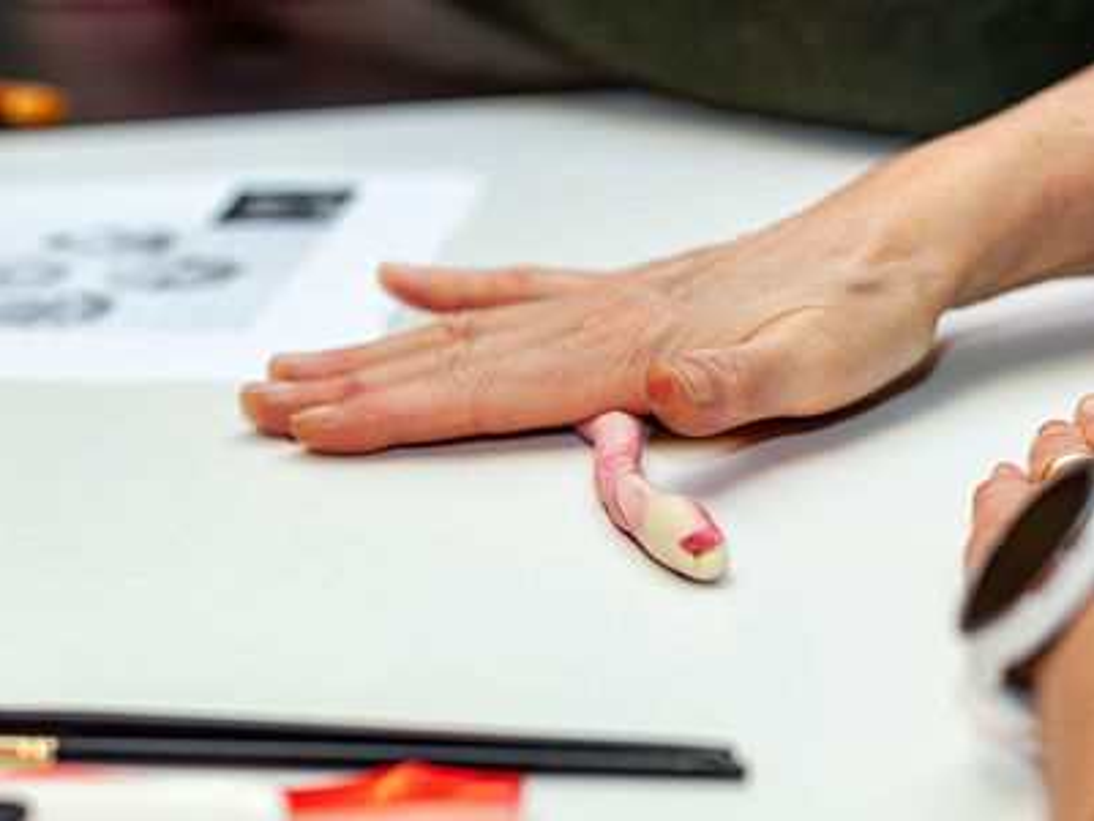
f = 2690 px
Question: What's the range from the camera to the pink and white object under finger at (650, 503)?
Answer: 594 mm.

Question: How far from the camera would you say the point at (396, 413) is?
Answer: 657 mm.

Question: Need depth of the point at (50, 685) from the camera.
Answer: 564 mm.

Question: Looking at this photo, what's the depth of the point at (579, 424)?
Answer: 659 mm.

